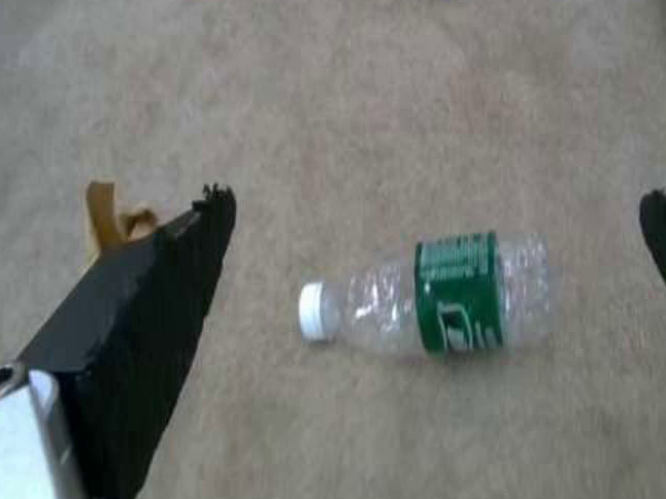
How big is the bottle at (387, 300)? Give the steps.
Actual size ≈ 17.7 cm
Endpoints: (298, 309), (549, 285)
Size in the image = sqrt((549 - 298)^2 + (309 - 285)^2) = 252 px
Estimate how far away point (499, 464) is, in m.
0.323
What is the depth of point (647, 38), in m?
0.543
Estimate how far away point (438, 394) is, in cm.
35.2
